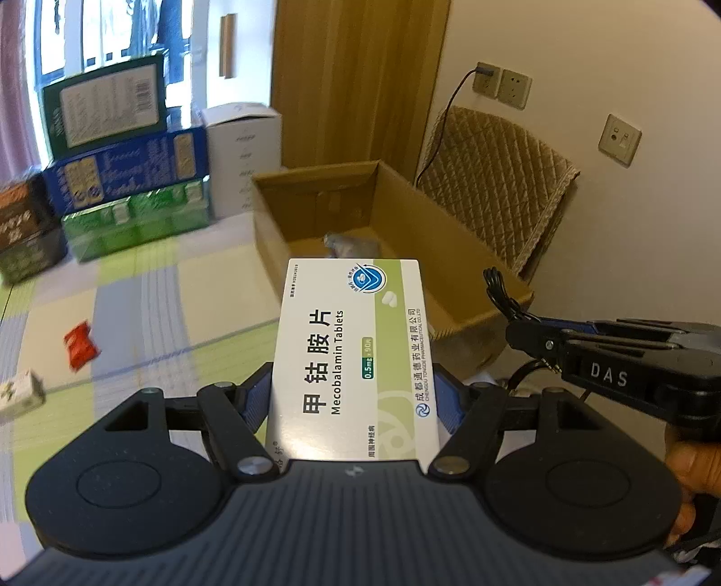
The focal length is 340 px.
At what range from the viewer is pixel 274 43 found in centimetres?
56.2

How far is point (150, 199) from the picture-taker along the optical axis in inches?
18.15

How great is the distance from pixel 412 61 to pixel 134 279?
2.783ft

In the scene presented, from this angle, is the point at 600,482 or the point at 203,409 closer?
the point at 600,482

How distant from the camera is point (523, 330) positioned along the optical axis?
193mm

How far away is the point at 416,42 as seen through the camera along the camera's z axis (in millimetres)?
724

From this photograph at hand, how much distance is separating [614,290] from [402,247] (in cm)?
53.5

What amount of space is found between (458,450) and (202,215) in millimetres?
574

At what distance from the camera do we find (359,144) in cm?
86.6

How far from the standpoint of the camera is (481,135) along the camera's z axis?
74.1 cm

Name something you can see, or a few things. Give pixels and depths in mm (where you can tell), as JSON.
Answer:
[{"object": "checked tablecloth", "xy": [135, 325], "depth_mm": 386}, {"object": "cardboard box", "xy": [433, 253], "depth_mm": 462}, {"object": "red packet", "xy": [80, 345], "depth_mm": 323}, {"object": "small white carton", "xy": [20, 395]}]

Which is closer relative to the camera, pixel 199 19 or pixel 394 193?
pixel 394 193

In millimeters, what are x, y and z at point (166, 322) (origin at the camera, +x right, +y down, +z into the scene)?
(-251, 46, 398)

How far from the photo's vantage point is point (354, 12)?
1.936 ft

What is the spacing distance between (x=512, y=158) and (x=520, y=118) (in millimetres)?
119

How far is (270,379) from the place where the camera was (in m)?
0.134

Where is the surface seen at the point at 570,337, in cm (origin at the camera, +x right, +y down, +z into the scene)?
(11.3, 2.6, 14.8)

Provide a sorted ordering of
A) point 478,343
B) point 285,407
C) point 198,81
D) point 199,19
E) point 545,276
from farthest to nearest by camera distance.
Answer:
point 198,81
point 199,19
point 545,276
point 478,343
point 285,407
